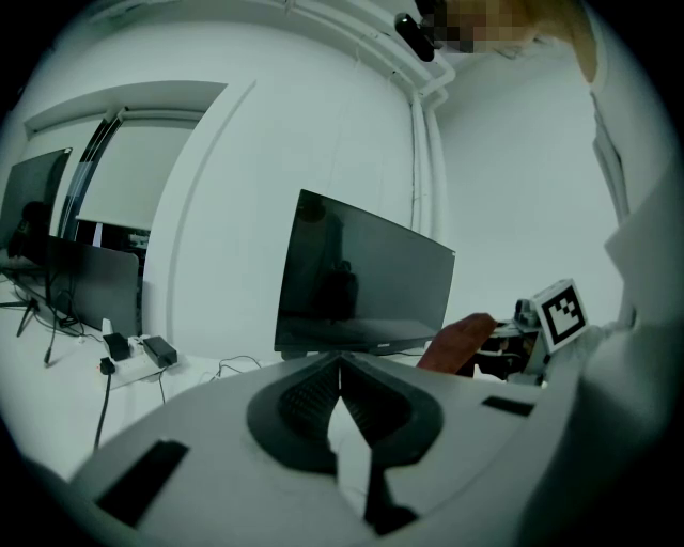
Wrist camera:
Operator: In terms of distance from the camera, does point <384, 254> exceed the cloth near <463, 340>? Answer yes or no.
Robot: yes
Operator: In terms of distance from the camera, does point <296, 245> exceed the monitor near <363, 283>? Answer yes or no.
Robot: no
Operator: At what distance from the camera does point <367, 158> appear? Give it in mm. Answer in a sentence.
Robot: From the lens, point <367, 158> is about 704 mm away.
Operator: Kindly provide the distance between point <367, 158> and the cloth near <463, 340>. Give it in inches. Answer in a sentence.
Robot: Between point <367, 158> and the cloth near <463, 340>, the distance is 33.6 in.
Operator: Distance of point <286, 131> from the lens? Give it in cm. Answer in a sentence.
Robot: From the lens, point <286, 131> is about 51.8 cm away.
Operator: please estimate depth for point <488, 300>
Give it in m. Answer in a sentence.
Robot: Point <488, 300> is at a depth of 0.728 m.
